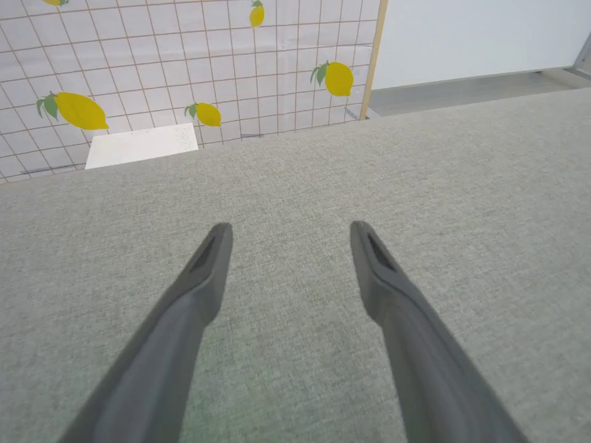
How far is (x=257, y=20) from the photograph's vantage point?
0.566 meters

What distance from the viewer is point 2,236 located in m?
0.160

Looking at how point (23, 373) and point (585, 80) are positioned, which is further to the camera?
point (585, 80)

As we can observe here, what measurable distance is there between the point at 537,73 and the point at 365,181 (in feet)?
4.896

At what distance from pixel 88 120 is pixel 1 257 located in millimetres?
548

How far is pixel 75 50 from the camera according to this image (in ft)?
1.605

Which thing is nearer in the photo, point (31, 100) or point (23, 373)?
point (23, 373)

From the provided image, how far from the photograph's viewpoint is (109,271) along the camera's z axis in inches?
5.70

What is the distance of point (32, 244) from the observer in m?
0.156

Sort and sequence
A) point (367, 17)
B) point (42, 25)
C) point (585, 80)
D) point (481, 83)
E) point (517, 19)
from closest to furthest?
point (42, 25), point (367, 17), point (517, 19), point (481, 83), point (585, 80)

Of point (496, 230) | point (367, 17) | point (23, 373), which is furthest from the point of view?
point (367, 17)

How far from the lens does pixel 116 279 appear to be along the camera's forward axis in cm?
14.2

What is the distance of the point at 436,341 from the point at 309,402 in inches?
2.46

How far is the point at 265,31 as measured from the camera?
0.585m

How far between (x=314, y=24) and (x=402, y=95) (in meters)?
0.517

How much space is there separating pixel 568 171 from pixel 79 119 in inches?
28.97

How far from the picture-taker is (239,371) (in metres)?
0.115

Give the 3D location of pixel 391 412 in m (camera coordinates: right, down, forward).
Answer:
(0.033, 0.066, 0.107)

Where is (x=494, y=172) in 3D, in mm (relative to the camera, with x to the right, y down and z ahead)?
(135, -34, 210)

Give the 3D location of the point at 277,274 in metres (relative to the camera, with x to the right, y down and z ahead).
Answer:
(-0.009, 0.025, 0.146)

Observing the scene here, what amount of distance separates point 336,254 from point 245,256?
4.6 centimetres

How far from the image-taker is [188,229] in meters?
0.165
